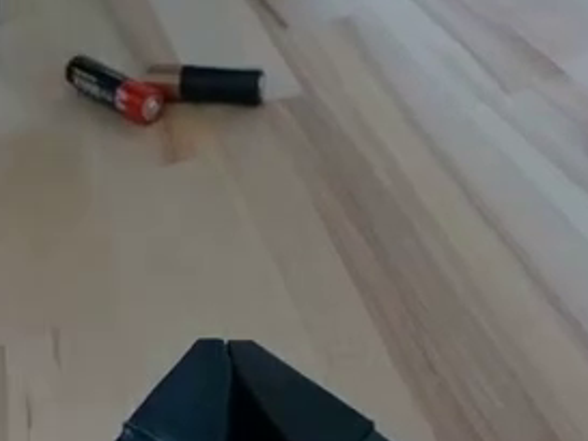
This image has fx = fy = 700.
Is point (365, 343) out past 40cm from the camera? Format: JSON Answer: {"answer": false}
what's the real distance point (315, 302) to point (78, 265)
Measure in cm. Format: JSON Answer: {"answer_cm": 7.8}
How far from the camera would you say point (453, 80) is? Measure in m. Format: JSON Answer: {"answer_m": 0.296}
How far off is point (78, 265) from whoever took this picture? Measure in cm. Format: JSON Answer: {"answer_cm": 22.3}
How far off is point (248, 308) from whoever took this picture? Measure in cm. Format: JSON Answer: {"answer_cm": 21.1}
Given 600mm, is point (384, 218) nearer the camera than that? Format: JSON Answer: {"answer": true}
